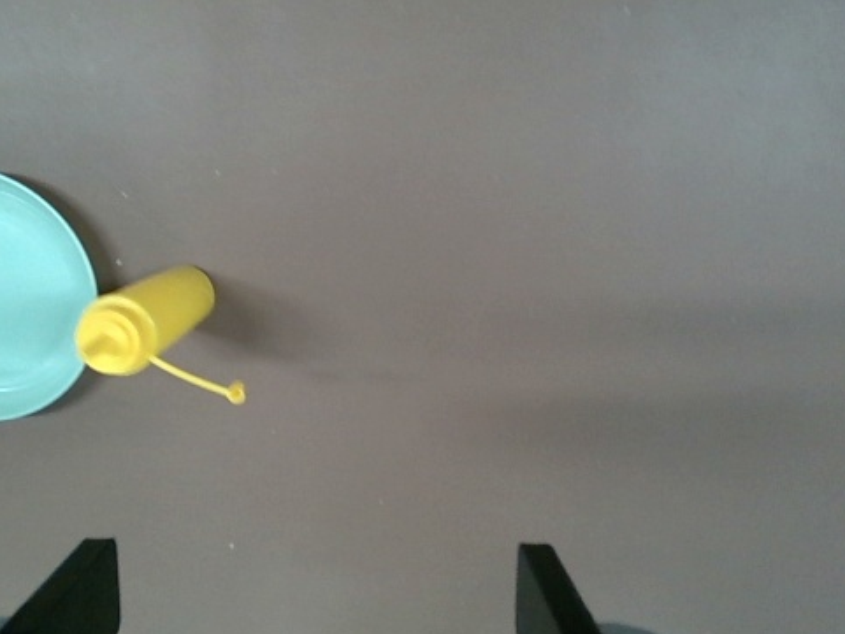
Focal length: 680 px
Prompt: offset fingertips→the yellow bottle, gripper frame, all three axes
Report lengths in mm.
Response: left by 120 mm; up by 27 mm; forward by 221 mm

